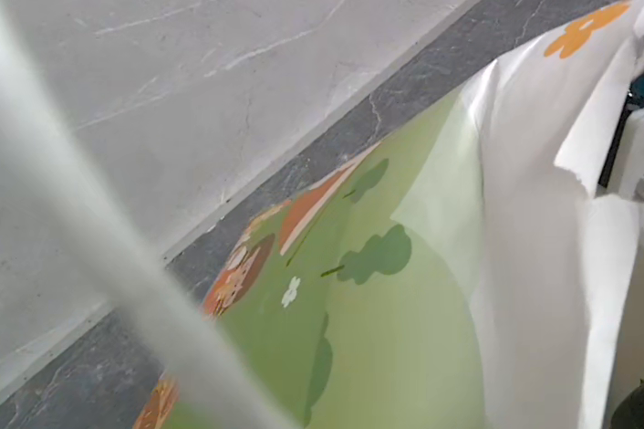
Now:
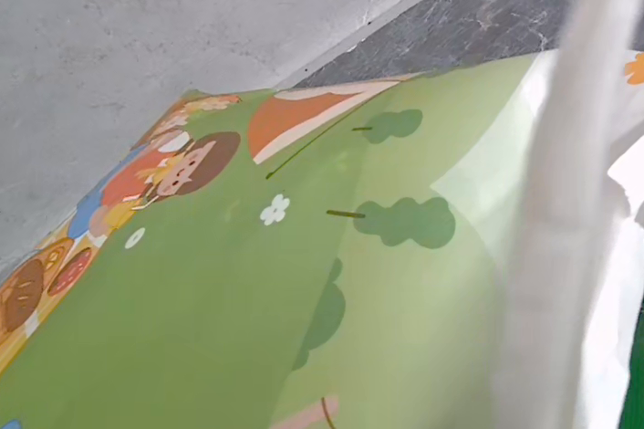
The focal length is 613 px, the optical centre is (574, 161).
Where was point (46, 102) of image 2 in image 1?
out of view
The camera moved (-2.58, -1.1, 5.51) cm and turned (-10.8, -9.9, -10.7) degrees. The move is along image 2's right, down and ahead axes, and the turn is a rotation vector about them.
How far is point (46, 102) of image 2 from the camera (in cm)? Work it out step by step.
In image 1: out of view, so can't triangulate
Estimated depth ≈ 37.9 cm
